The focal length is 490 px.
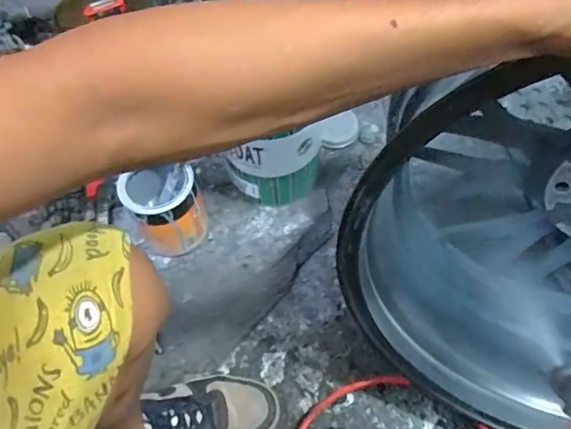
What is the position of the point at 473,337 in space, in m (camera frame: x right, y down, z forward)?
(0.239, 0.157, 0.625)

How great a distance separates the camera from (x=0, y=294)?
0.895 ft

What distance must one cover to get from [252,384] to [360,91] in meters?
0.529

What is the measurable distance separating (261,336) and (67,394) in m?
0.483

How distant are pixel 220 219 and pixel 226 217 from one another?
0.037 ft

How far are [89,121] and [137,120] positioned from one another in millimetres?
22

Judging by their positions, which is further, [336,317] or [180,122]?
[336,317]

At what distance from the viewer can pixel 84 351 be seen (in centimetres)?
27.3

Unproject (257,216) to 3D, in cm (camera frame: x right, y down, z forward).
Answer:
(-4.8, 0.3, 83.5)

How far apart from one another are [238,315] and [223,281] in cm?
6.2

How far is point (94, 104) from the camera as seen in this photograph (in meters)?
0.218

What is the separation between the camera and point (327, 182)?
85.2cm

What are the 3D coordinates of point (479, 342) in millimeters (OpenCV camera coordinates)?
(247, 163, 624)

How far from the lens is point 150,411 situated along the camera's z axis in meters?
0.615

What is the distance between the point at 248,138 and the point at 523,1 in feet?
0.495

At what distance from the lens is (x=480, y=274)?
0.737 meters

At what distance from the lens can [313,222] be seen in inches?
32.55

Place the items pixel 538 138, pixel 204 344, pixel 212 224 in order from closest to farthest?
pixel 538 138 → pixel 204 344 → pixel 212 224

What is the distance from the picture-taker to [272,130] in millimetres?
262

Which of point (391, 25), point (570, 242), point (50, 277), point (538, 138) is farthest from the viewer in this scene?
point (570, 242)

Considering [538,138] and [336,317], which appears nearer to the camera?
[538,138]

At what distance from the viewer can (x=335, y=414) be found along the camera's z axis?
0.688 m

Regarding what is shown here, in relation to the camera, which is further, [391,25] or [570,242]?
[570,242]
